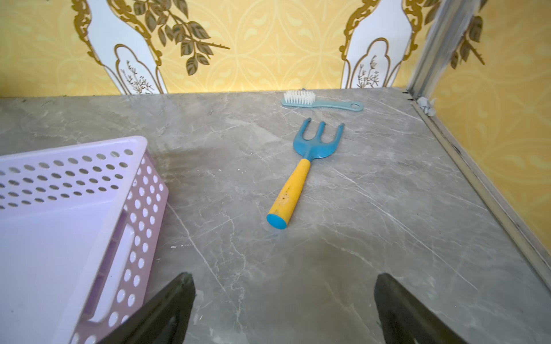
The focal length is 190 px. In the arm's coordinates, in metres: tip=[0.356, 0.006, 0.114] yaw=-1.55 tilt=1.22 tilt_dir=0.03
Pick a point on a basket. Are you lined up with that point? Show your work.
Basket: pixel (83, 196)
Spot straight below the gripper: (284, 322)
Error right in the picture ≈ -0.267 m
Error up in the picture ≈ 0.127 m
Picture right, in the arm's axes = (cos(yaw), sin(yaw)) = (cos(-1.55), sin(-1.55)) = (0.021, -1.000)
Picture up, in the arm's axes = (-sin(yaw), cos(yaw)) = (1.000, 0.021)
Move = error right * picture right + error up * picture up = -0.267 * (0.021, -1.000) + 0.127 * (1.000, 0.021) = (0.121, 0.270) m
New position = tip + move = (0.356, 0.006) + (0.121, 0.270) = (0.477, 0.276) m
Distance to move = sqrt(0.121^2 + 0.270^2) = 0.296 m
Lined up (within 0.02 m)? 0.296 >= 0.02, so no
